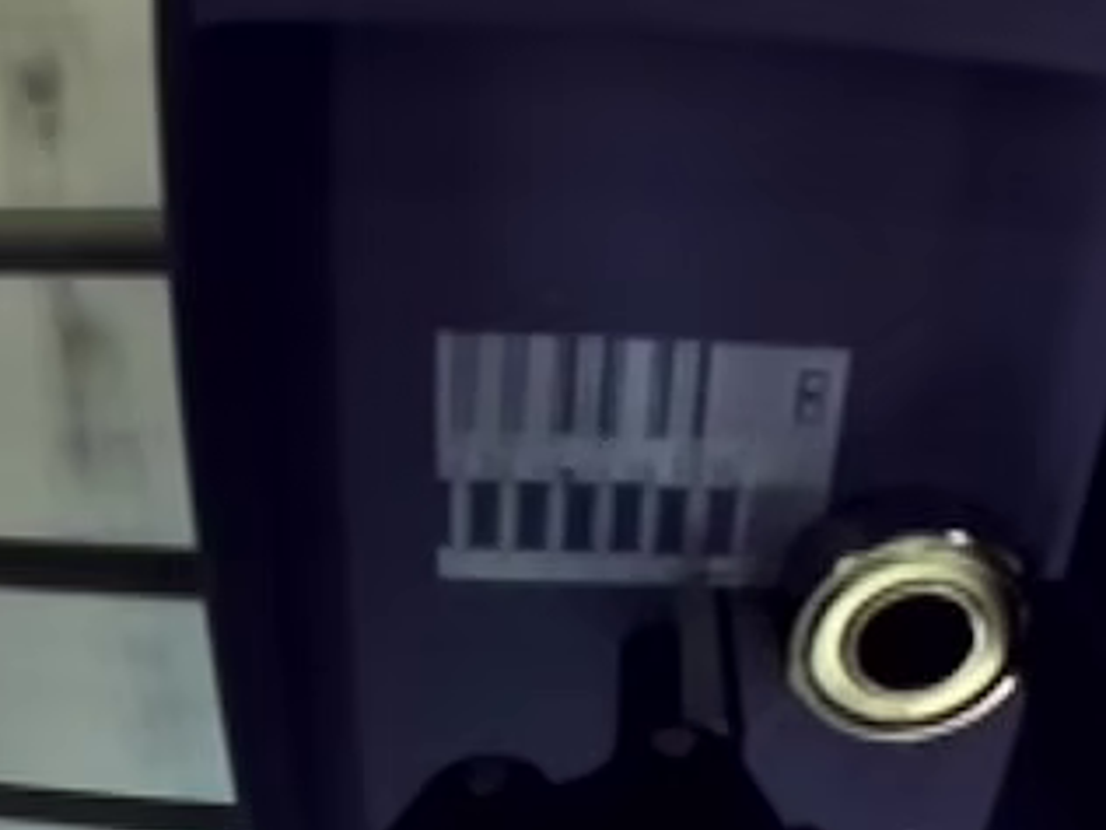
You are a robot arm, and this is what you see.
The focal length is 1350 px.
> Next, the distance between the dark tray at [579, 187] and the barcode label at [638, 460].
4 centimetres
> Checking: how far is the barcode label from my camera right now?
17 centimetres
